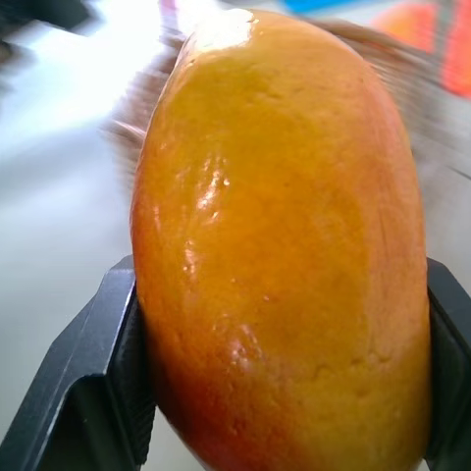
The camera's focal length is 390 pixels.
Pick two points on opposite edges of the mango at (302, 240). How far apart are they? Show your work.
Physical span ≈ 5.0 cm
Opposite edges: (132, 240), (425, 240)
Span in the image = 425 - 132 = 293 px
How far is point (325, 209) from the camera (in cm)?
5.6
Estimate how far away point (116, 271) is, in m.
0.07
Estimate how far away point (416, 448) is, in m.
0.06
